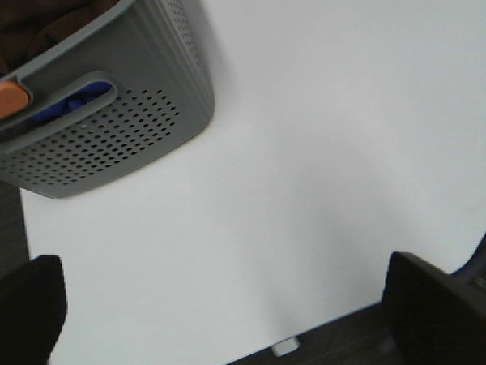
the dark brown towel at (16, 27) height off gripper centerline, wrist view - 7cm up.
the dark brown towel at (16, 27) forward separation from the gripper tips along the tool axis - 34cm.
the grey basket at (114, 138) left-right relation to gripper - Left.
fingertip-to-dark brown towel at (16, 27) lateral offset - 21cm to the left.
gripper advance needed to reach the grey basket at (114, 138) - 27cm.
